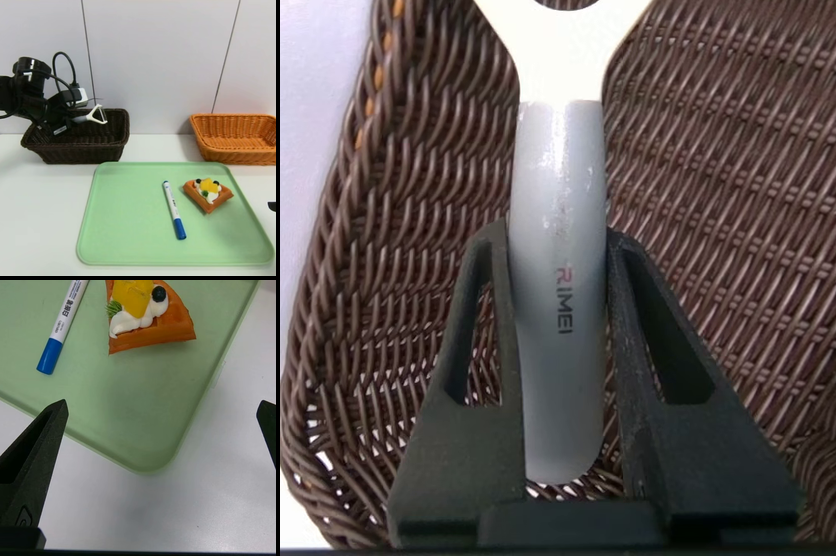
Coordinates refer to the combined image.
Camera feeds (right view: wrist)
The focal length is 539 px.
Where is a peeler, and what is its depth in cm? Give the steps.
Pixel: (560, 181)
Endpoints: (563, 11), (563, 482)
Size in the image = 482 - 11 = 471 px
Physical size ≈ 12.4 cm
Depth = focal length × physical size / size in the image = 539 × 12.4 / 471 = 14.2 cm
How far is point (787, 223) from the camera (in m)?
0.189
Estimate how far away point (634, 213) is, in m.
0.222
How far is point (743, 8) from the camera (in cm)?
19.2
